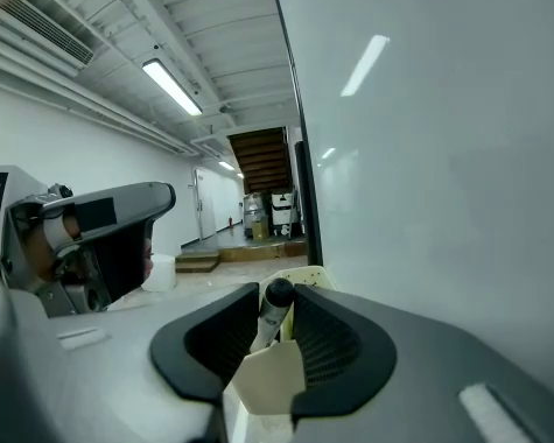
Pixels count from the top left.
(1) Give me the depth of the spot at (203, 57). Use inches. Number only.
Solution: 55.3
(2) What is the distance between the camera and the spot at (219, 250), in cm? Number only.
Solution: 327.1
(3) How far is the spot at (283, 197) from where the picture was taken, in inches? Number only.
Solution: 147.5
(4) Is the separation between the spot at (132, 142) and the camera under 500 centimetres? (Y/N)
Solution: Y.
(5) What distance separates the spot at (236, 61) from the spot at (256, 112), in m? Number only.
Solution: 1.308
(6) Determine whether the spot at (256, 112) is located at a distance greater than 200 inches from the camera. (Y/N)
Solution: N.
